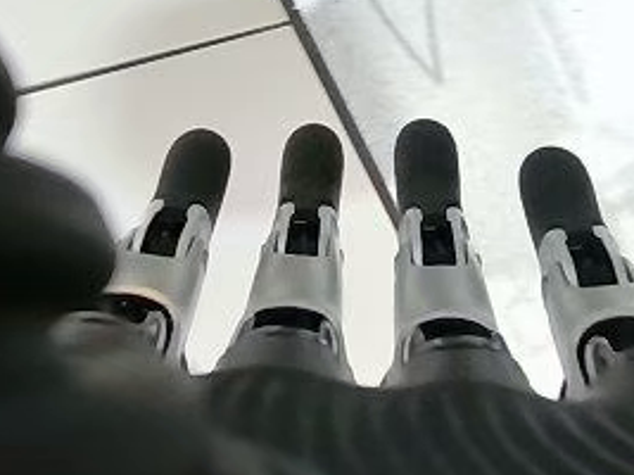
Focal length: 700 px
### Nearer to camera: the spot at pixel (606, 350), or the spot at pixel (552, 17)?
The spot at pixel (606, 350).

### The spot at pixel (464, 93) or the spot at pixel (60, 13), farther from camera?
The spot at pixel (464, 93).

### Estimate depth: the spot at pixel (364, 236). In cm, please.
~51.4 cm.

### Let me know the depth of the spot at pixel (540, 138). In cm, please.
~59.6 cm.

### Guess how far the spot at pixel (473, 81) is from the lens. In cm, please.
~59.7 cm.

### Distance between the spot at pixel (552, 17) and the spot at pixel (364, 236) please
In cm, please.
~24.1 cm.

